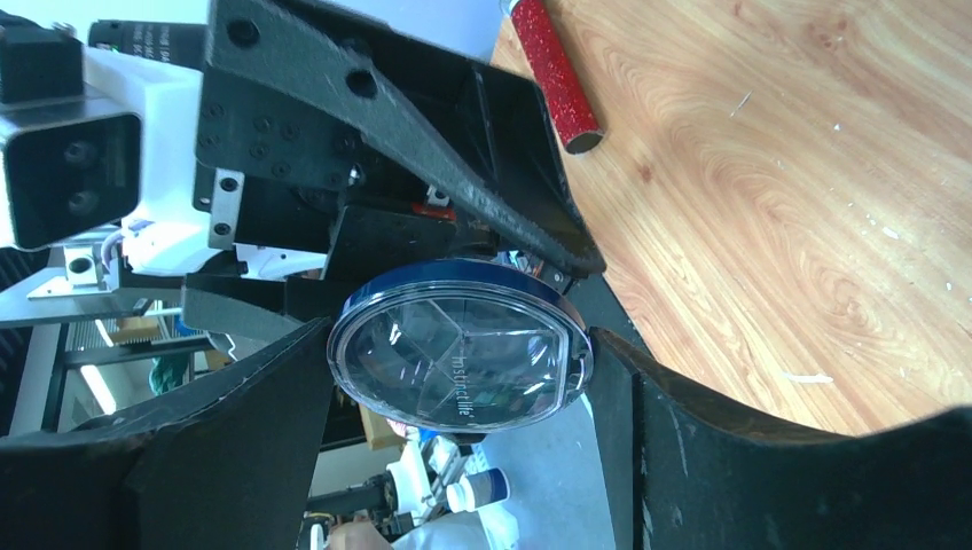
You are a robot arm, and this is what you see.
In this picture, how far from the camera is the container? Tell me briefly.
Estimated at 13.2 centimeters.

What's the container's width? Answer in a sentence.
I'd say 6.9 centimeters.

